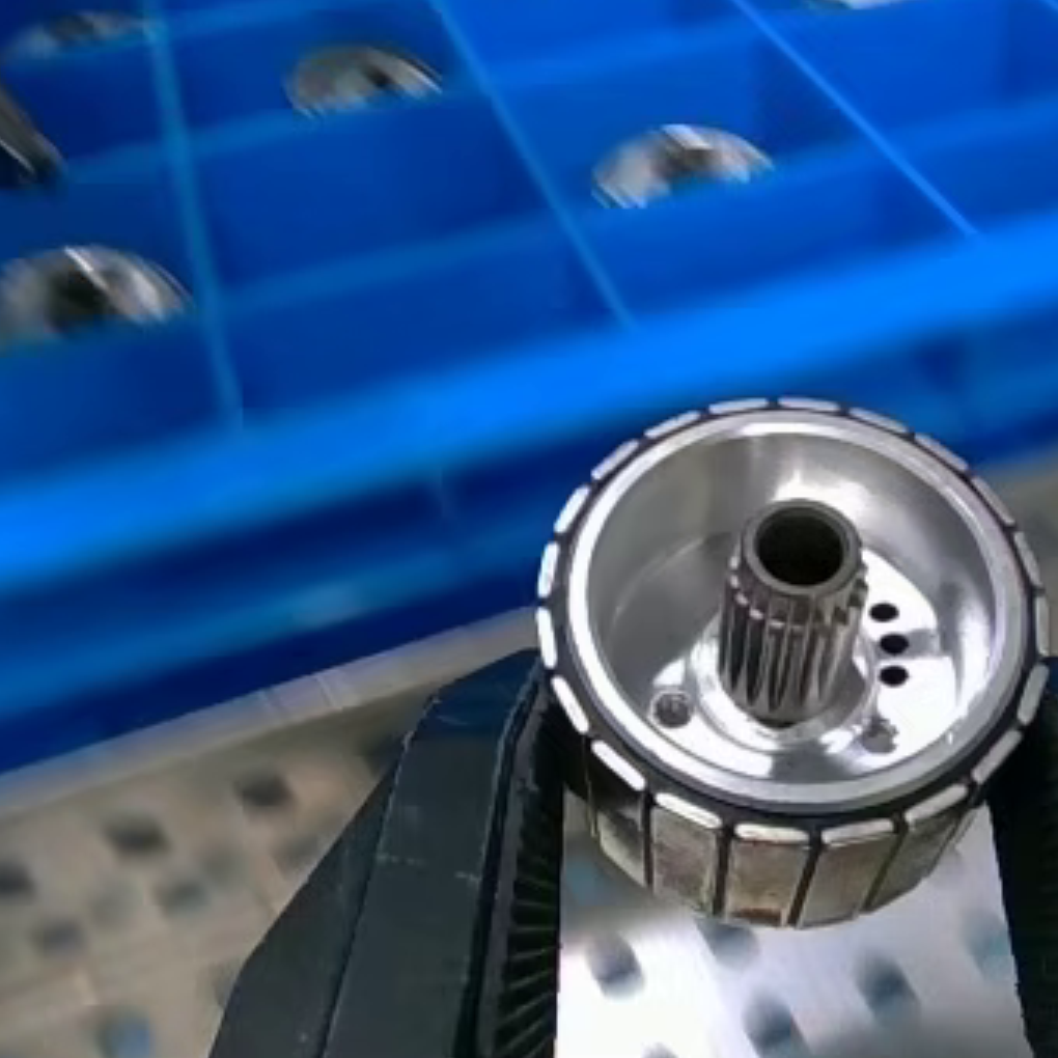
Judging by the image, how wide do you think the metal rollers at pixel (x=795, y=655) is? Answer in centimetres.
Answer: My estimate is 3.5 centimetres.
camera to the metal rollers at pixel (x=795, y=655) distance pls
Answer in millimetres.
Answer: Its depth is about 82 millimetres.
